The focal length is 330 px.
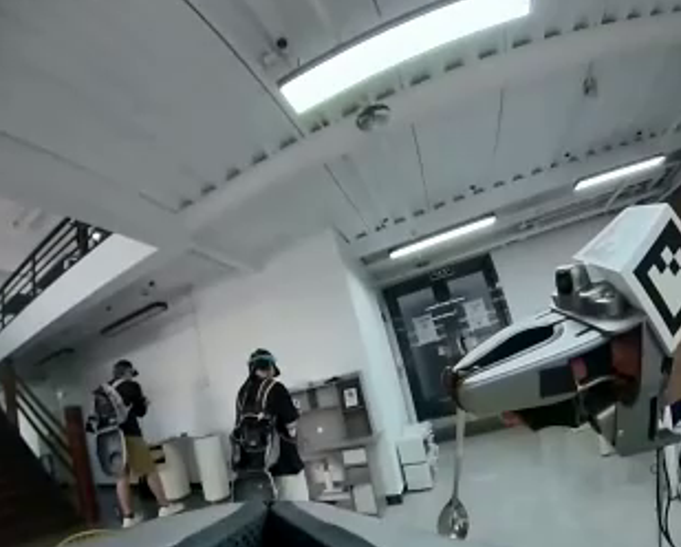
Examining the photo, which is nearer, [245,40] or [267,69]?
[245,40]

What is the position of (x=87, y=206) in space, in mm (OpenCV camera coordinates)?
(-1593, -508, 1776)

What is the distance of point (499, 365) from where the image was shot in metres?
0.22

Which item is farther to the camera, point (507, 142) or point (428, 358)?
point (428, 358)

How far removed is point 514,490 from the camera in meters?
2.41

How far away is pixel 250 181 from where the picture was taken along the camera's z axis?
2.40 meters

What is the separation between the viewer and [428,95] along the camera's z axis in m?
2.15

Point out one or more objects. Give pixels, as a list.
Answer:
- spoon [450,519]

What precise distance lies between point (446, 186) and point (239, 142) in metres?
2.30

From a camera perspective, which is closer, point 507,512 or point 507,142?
point 507,512

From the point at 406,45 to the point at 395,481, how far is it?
334.1 cm

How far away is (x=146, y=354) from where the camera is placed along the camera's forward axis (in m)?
3.87

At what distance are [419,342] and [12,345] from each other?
20.816ft

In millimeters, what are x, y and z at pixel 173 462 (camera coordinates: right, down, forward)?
(-1856, 2126, 3042)

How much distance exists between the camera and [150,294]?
3.77 metres

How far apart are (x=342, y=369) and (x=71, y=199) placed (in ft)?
8.86

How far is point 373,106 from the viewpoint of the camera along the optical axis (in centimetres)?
181.6

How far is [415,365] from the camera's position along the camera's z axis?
5.44 metres
